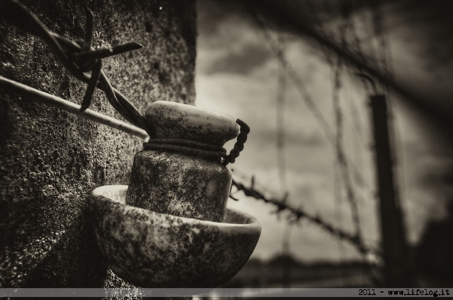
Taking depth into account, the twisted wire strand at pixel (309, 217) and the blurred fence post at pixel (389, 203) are three feet apart.
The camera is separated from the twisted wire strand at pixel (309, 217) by six feet.
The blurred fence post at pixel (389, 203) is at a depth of eight feet.
